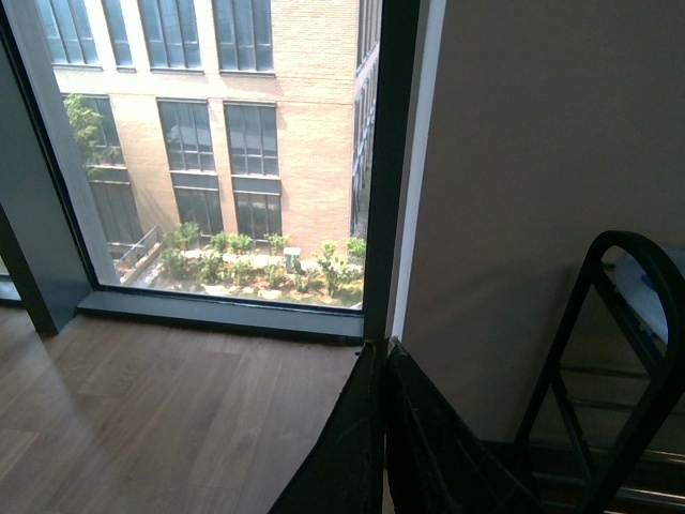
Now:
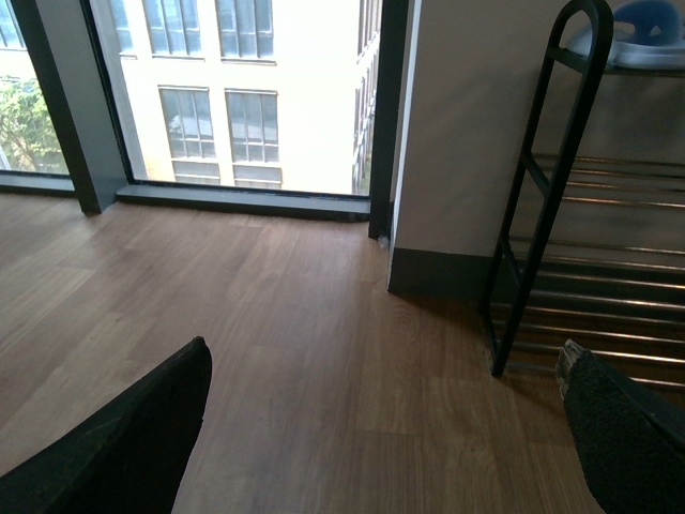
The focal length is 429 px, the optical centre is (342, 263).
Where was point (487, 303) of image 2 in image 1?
hidden
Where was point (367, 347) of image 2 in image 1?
hidden
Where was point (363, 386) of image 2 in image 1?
hidden
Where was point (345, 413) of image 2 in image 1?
hidden
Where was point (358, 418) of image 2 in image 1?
hidden
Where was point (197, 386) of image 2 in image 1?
on the gripper
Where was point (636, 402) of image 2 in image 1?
on the gripper
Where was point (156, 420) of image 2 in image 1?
on the gripper
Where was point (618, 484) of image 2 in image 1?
on the gripper
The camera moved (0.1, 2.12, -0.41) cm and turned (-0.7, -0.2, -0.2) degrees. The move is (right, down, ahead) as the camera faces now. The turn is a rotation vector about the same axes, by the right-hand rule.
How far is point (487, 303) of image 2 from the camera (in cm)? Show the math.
Same point in image 1: hidden, so can't triangulate
Depth by eye ≈ 86.1 cm
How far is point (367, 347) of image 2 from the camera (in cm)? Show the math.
Same point in image 1: hidden, so can't triangulate
Depth by eye ≈ 79.1 cm
